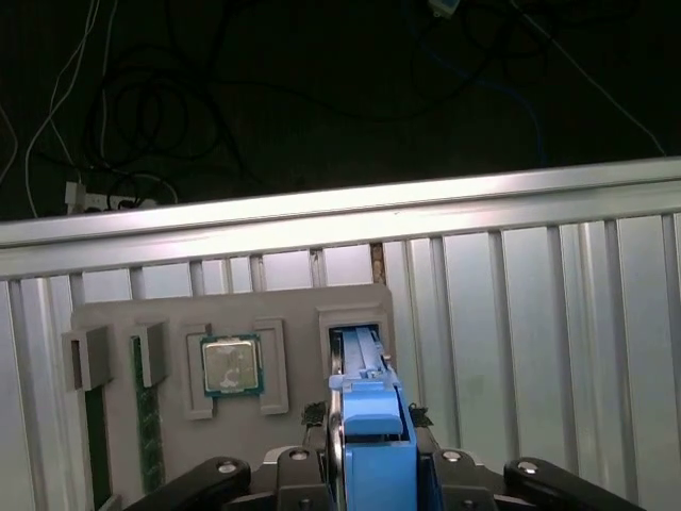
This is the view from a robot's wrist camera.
I'd like to know the width of the processor. Tell me briefly.
Close to 3.6 centimetres.
What's the distance from my viewpoint to the processor? Tell me briefly.
Around 25.7 centimetres.
Compare the disk with the memory stick: which one is closer to the camera? Tell me briefly.
Closer: the disk
